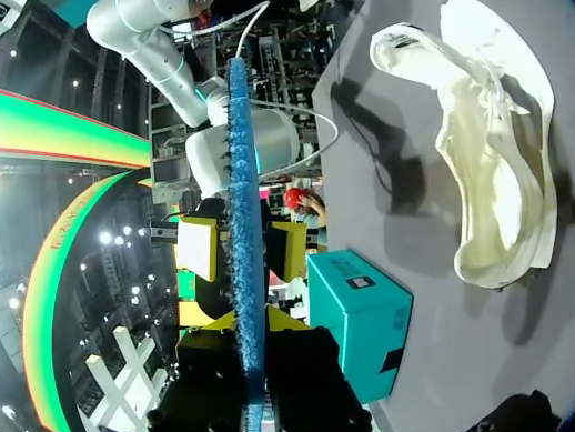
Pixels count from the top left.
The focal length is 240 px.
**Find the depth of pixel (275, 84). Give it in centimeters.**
226.4 cm, roughly.

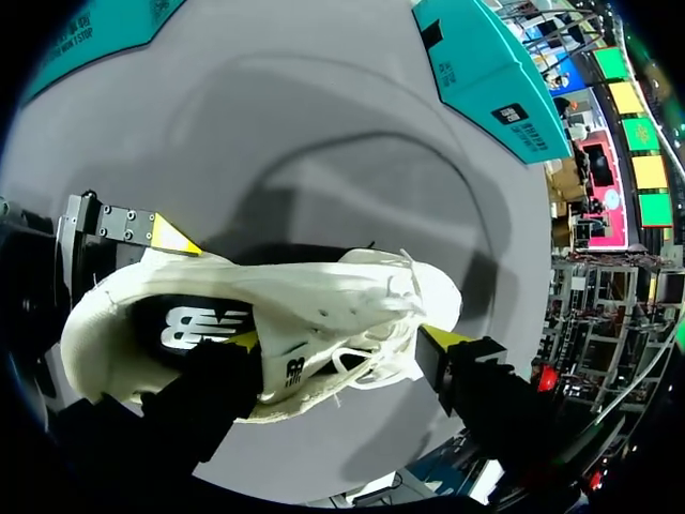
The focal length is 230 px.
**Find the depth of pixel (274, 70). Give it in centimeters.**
16.5 cm, roughly.

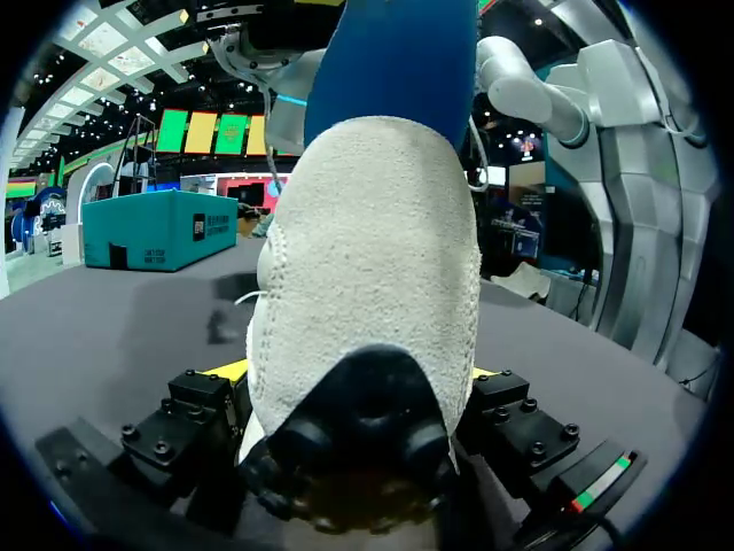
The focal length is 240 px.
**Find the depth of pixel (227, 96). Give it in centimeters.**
445.7 cm, roughly.

